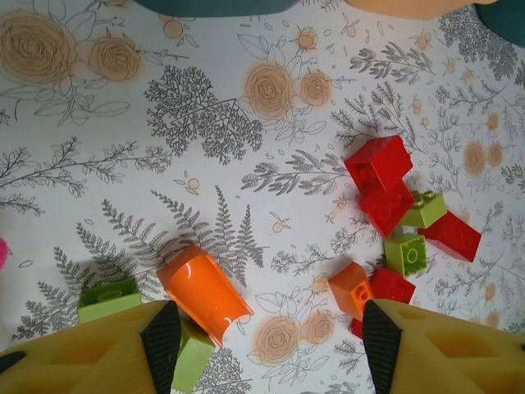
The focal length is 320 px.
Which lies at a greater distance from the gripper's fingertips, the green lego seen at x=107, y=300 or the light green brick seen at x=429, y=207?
light green brick
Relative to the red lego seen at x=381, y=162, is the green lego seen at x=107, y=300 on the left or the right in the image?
left
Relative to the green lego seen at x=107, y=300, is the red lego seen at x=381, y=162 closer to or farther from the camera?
farther
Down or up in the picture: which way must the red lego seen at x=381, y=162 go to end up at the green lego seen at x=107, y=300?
down
